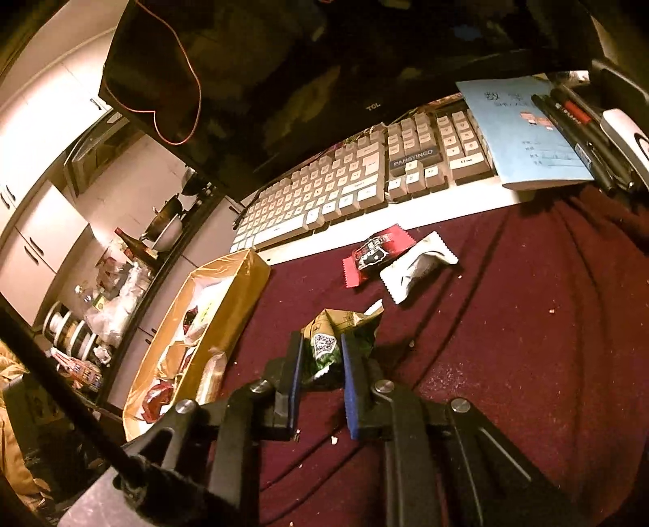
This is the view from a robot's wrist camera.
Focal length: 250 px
between the green snack packet and the spot at pixel <119, 216> which is further from camera
If it isn't there, say "can't see it".
=> The spot at pixel <119, 216>
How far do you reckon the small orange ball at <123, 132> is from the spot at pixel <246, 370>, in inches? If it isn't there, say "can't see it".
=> can't see it
Verify: the spot at pixel <486, 212> has smaller depth from the camera than the spot at pixel <299, 262>. Write 1 for yes and 0 for no.
=> 1
At which pixel can you see the keyboard, and how far away, in inches? If it isn't there, say "can't see it".
=> <349, 191>, 10.0 inches
